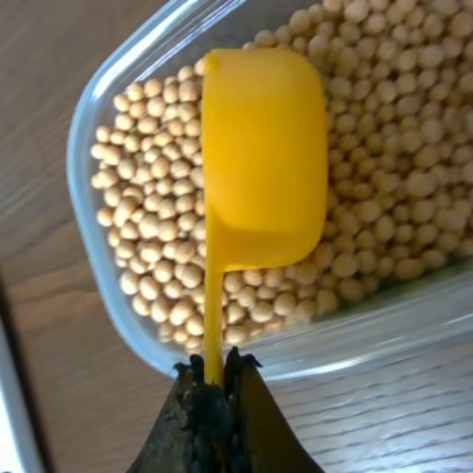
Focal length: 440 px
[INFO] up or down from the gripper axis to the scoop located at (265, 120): up
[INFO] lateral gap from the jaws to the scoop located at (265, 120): right by 1.4 cm
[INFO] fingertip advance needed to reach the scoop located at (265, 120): 3.7 cm
